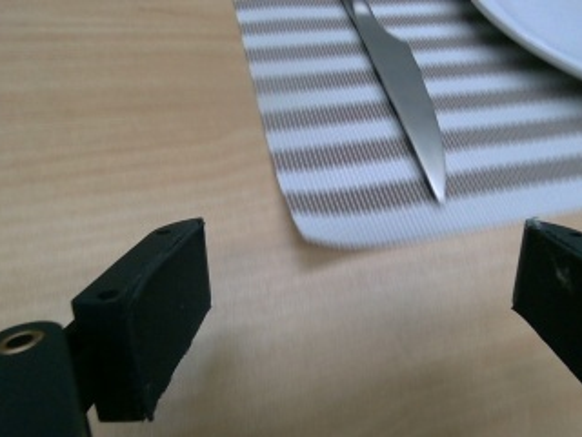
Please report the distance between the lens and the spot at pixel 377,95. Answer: roughly 175mm
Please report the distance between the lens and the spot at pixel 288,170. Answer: roughly 149mm
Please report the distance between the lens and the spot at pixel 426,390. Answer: roughly 108mm
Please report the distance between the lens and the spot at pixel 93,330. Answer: roughly 66mm
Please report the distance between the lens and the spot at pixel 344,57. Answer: roughly 190mm
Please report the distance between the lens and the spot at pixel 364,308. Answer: roughly 121mm
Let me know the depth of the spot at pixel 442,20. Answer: roughly 213mm
